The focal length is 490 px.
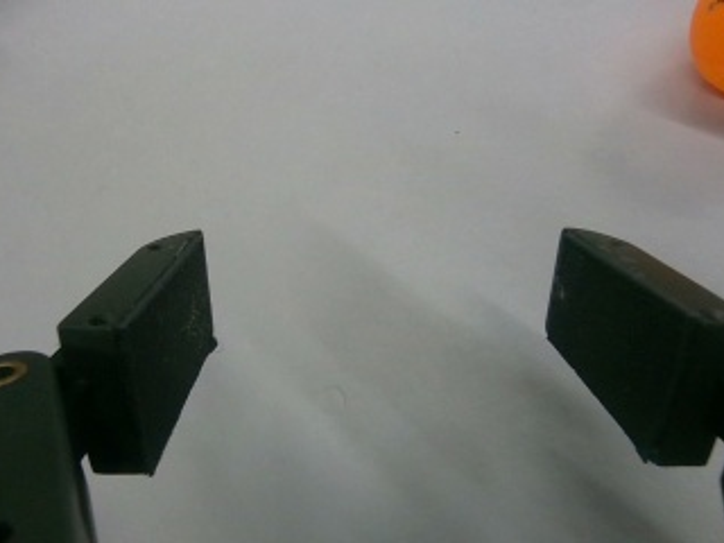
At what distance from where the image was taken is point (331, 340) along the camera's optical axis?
132mm

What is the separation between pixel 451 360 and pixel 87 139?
0.17 m

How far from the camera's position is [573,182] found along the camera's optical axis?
5.49 inches

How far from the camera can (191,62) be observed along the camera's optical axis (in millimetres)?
202

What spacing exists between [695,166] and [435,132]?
0.07 meters

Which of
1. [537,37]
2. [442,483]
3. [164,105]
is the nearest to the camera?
[442,483]

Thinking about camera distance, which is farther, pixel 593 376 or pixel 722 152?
pixel 722 152

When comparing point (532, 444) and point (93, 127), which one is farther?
point (93, 127)

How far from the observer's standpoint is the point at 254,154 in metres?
0.17

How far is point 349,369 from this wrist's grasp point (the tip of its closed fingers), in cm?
2.5

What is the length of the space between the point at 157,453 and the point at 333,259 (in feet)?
0.26

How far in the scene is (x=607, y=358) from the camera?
0.277 ft

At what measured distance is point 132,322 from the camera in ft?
0.22

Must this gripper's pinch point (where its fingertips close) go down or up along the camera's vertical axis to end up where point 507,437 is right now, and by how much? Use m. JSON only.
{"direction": "down", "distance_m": 0.031}

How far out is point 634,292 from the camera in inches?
3.05

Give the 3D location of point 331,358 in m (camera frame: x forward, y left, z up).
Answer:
(0.130, 0.008, -0.023)

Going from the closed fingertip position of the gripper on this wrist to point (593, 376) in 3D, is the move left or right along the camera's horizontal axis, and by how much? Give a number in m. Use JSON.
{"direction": "right", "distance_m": 0.036}

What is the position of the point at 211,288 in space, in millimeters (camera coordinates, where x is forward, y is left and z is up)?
(147, 46, -5)

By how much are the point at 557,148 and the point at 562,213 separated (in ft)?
0.07

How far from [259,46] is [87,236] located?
3.94 inches

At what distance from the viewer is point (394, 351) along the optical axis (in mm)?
127

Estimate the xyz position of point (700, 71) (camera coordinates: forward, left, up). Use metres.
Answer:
(0.136, -0.092, 0.055)

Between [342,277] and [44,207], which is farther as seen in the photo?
[44,207]

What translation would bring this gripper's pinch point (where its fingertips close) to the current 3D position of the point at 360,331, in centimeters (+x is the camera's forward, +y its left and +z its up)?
(1.9, 0.5, -1.0)

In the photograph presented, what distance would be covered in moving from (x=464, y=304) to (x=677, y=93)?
90 mm

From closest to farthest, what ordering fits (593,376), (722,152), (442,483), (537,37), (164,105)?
(593,376), (442,483), (722,152), (537,37), (164,105)

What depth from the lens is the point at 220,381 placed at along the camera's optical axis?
13.2 cm
